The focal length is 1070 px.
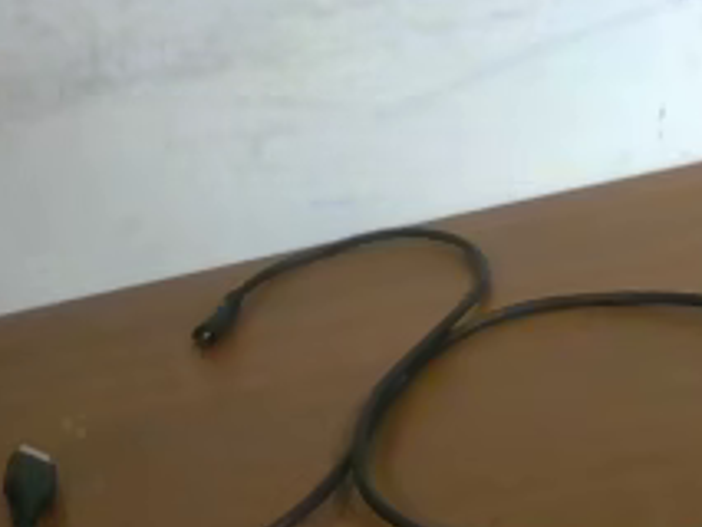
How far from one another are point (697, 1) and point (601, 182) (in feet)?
0.354

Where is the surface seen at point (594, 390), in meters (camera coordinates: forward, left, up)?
(0.435, -0.100, -0.052)

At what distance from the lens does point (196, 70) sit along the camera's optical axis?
592 millimetres

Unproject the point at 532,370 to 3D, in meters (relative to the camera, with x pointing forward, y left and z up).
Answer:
(0.459, -0.078, -0.047)

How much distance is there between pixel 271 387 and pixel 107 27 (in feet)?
0.724

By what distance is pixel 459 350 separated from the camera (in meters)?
0.488

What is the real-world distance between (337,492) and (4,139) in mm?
312

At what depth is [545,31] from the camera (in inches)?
22.91

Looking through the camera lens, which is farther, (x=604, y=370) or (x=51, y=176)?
(x=51, y=176)

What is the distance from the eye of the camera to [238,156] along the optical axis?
61.0cm

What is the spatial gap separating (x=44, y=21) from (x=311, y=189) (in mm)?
167

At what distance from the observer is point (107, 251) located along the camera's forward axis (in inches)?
24.94

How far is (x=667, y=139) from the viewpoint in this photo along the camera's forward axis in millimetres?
605

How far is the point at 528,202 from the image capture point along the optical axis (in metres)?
0.618

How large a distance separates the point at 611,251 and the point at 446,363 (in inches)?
4.65

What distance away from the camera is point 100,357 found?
568 millimetres

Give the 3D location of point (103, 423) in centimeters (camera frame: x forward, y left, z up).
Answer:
(50.5, 11.7, -7.6)

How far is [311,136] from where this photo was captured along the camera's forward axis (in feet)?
1.987

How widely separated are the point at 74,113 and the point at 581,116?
27.9 centimetres
